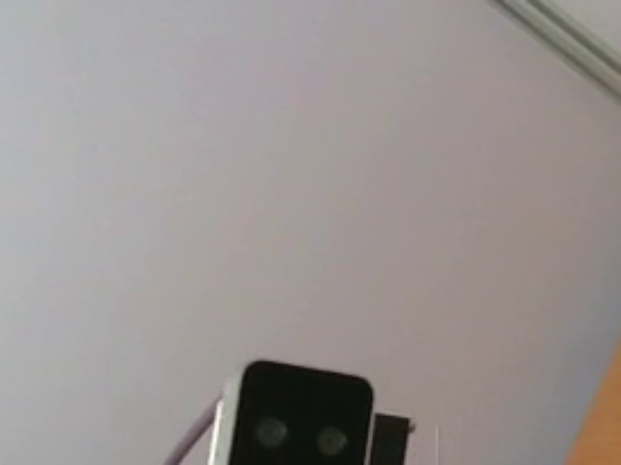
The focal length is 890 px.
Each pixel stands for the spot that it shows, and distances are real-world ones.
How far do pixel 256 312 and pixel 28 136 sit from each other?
23.1 centimetres

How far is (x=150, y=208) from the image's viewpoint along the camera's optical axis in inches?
30.44

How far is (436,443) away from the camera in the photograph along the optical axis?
2.553ft

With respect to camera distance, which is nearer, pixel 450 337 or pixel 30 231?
pixel 30 231

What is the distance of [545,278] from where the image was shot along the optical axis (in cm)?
85.4

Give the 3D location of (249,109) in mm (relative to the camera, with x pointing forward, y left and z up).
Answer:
(816, 52, 108)

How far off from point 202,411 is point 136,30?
1.087ft

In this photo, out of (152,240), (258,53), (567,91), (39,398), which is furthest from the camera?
(567,91)

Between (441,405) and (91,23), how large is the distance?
0.448m

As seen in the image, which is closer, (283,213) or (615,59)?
(283,213)

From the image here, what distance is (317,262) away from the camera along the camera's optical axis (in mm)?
801

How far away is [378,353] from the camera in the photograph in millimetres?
796

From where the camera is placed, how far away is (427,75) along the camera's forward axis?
0.870 metres

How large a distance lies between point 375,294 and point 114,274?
0.743 feet

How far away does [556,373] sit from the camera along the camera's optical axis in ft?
2.734

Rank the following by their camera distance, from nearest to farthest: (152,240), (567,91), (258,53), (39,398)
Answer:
(39,398) < (152,240) < (258,53) < (567,91)

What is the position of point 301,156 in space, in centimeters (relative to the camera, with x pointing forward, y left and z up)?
(81.9, 0.6, 6.7)

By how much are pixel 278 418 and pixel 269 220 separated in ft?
1.792

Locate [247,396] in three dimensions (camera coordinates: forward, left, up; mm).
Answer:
(256, 18, -47)

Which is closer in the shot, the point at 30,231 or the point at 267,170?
the point at 30,231

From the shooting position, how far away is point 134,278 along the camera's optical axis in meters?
0.757

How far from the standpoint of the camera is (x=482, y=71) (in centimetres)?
88.7

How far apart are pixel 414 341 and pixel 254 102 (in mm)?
258
